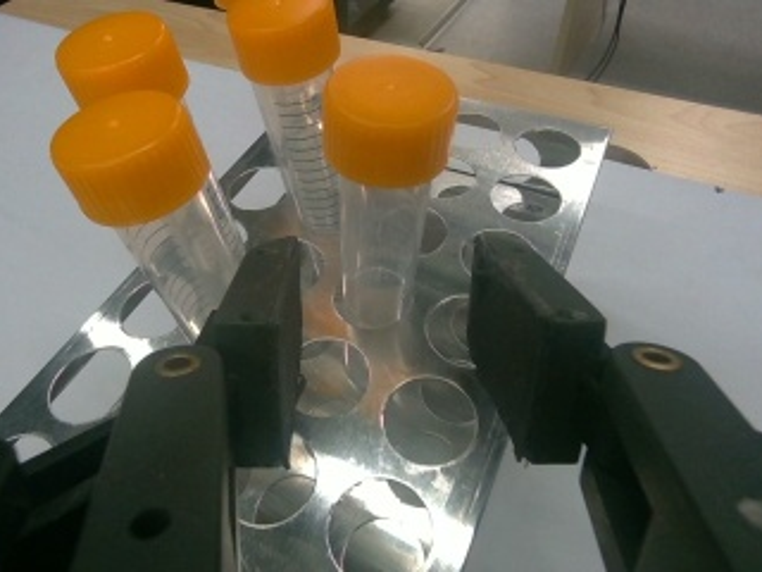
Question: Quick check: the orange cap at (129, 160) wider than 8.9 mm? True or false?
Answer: true

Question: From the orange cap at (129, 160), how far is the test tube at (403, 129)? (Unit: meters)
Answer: roughly 0.038 m

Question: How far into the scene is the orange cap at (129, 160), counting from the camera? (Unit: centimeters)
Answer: Roughly 7.1 cm.

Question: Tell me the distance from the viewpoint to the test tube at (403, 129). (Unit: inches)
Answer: Depth: 2.5 in.

